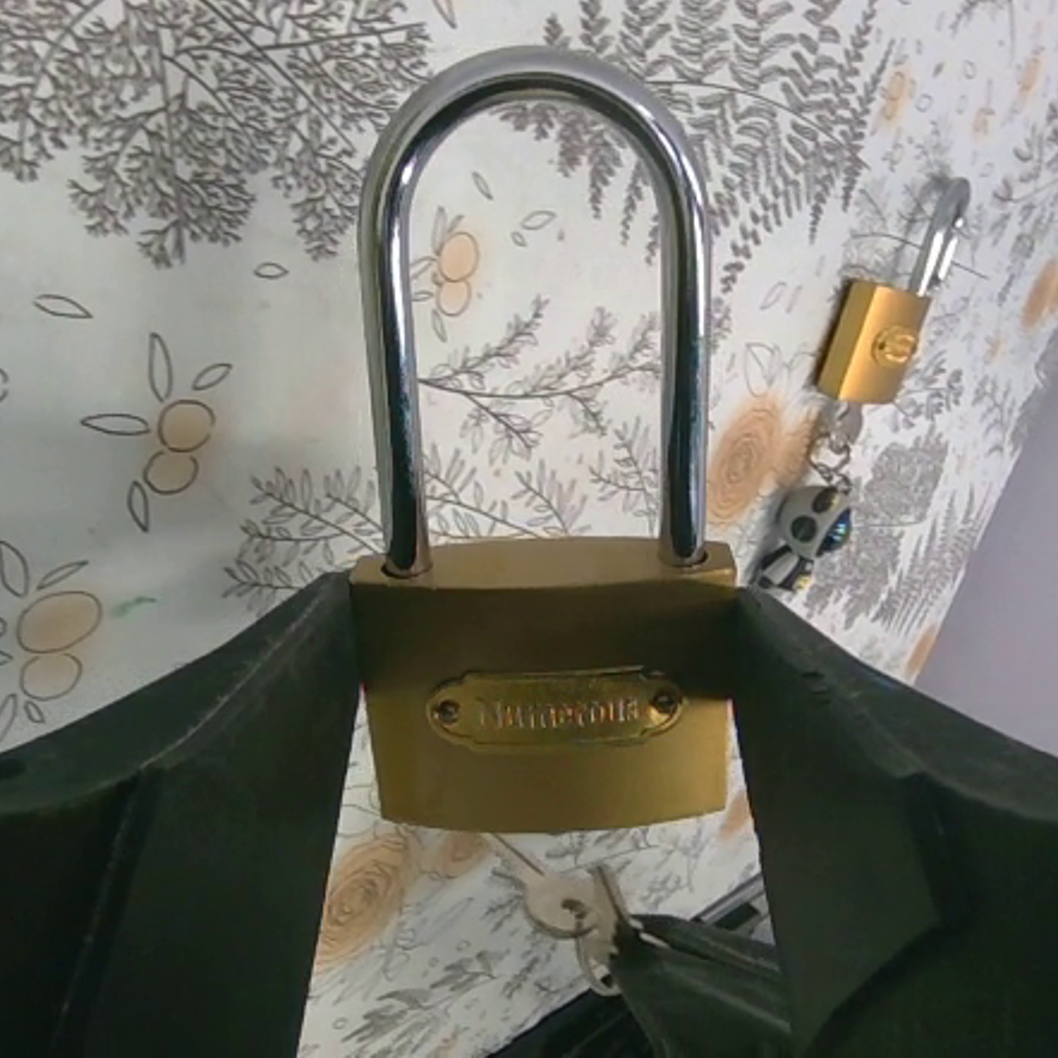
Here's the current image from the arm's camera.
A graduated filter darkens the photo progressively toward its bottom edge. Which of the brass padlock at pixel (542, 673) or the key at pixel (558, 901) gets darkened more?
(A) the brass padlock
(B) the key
(B)
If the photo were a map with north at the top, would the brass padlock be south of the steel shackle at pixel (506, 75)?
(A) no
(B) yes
(B)
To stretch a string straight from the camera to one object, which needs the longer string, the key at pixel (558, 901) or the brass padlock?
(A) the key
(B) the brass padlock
(A)
